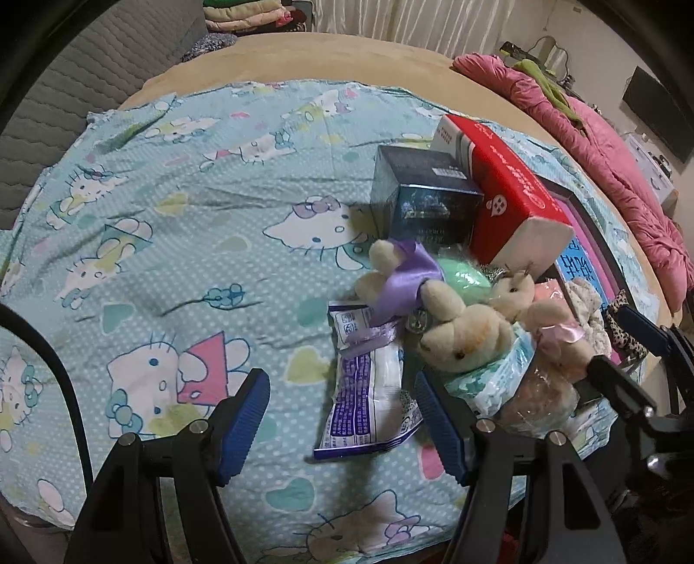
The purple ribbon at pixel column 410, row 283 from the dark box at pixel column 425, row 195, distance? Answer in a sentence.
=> They're about 8.6 centimeters apart.
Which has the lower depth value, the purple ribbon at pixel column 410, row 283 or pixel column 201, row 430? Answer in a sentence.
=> Pixel column 201, row 430 sits closer.
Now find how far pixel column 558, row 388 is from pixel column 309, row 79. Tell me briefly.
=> 61.7 centimeters
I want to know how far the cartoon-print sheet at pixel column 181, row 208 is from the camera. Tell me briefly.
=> About 20.8 centimeters from the camera.
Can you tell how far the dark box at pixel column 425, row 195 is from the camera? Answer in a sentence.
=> It's about 17.7 centimeters away.
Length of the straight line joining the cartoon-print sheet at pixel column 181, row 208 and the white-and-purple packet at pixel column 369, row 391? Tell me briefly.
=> About 22.8 centimeters apart.
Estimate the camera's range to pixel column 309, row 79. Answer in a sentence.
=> Pixel column 309, row 79 sits about 39.6 centimeters away.
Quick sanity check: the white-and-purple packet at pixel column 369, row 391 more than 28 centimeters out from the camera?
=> No.
